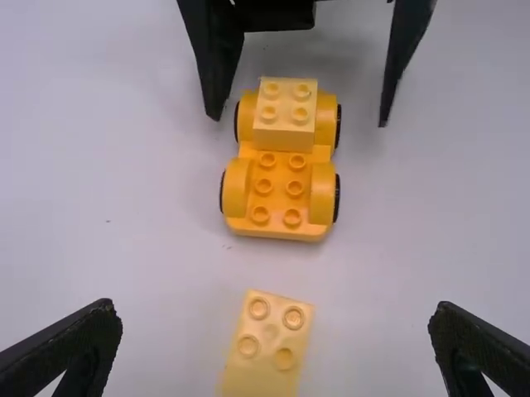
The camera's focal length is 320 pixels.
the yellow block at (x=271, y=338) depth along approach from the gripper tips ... 2.8cm
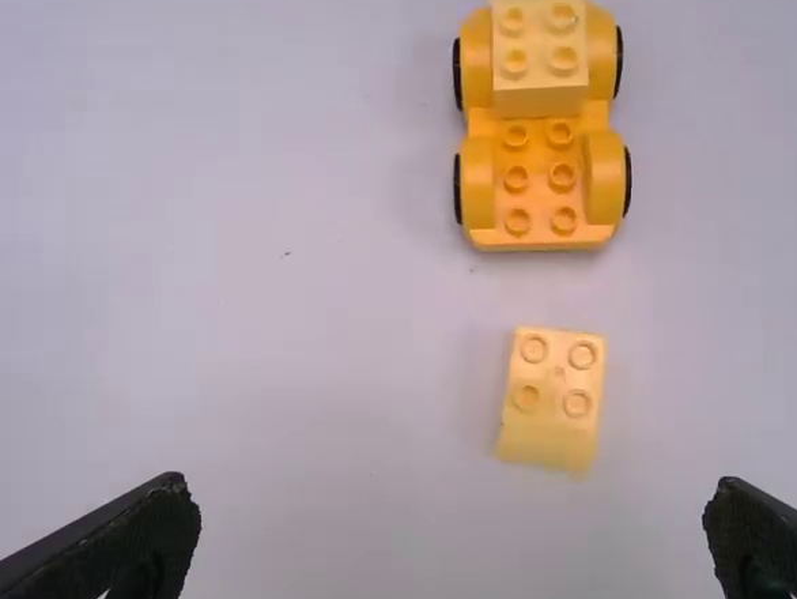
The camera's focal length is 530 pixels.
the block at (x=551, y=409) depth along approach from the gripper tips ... 7.2cm
